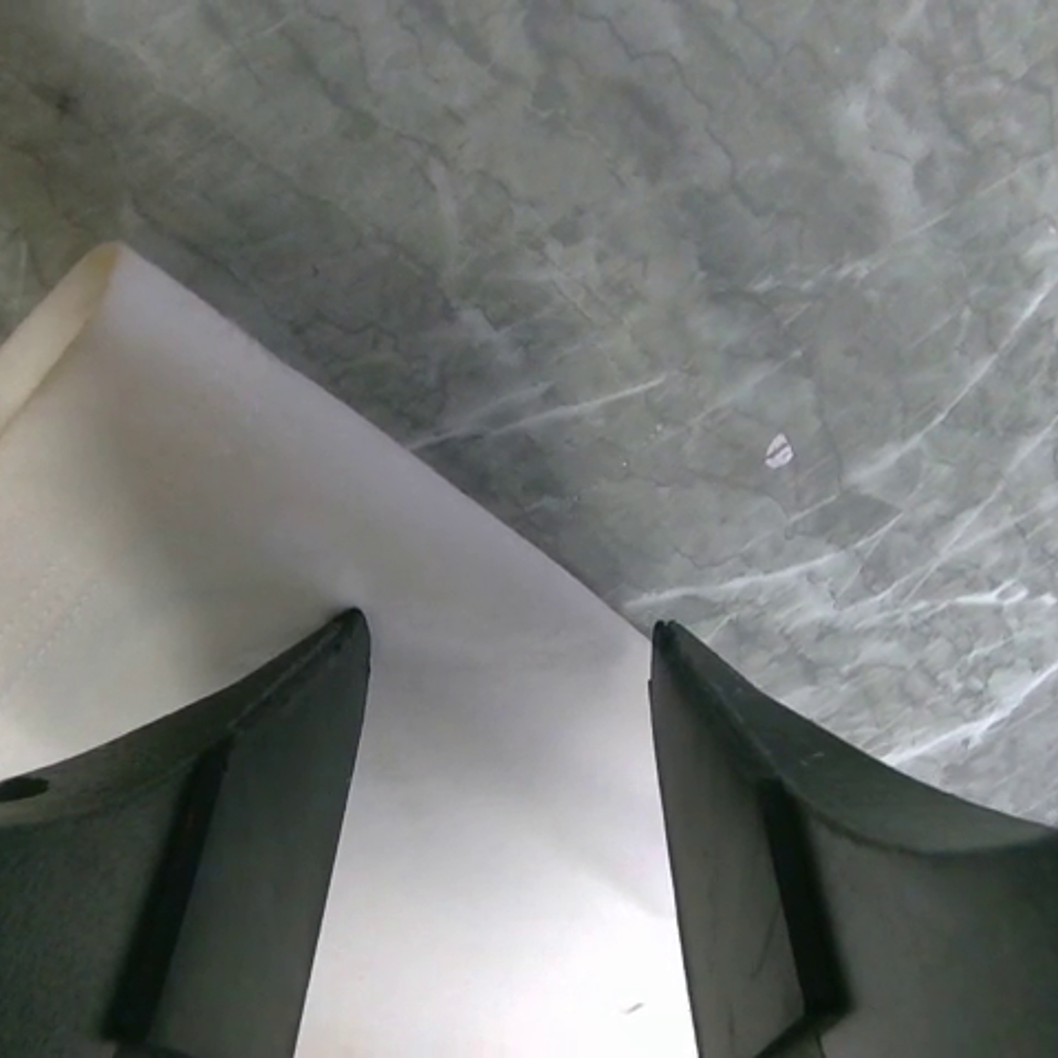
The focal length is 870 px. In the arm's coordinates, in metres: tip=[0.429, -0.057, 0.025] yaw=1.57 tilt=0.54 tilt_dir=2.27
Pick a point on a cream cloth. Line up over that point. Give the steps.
Cream cloth: at (137, 505)
Where the gripper would land: (479, 599)
Offset right in the image ~ -0.052 m
Offset up in the image ~ 0.031 m
Image right, in the arm's axes = (cos(yaw), sin(yaw)) = (cos(1.57), sin(1.57)) = (0.001, 1.000)
Image up, in the arm's axes = (-sin(yaw), cos(yaw)) = (-1.000, 0.001)
Move = offset right * image right + offset up * image up = -0.052 * (0.001, 1.000) + 0.031 * (-1.000, 0.001) = (-0.031, -0.052) m
New position = tip + move = (0.429, -0.057) + (-0.031, -0.052) = (0.398, -0.109) m
Distance to move = sqrt((-0.031)**2 + (-0.052)**2) = 0.061 m
Lined up already (within 0.02 m)? 0.061 >= 0.02, so no
